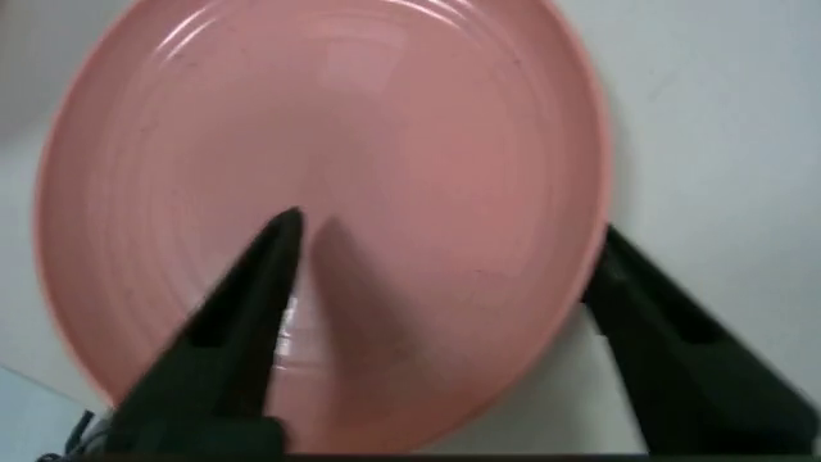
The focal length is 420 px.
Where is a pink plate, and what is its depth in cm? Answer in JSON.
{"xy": [347, 167], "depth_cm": 14.1}
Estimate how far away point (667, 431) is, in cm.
8.1
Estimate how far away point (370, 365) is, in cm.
12.6
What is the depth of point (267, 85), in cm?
14.8
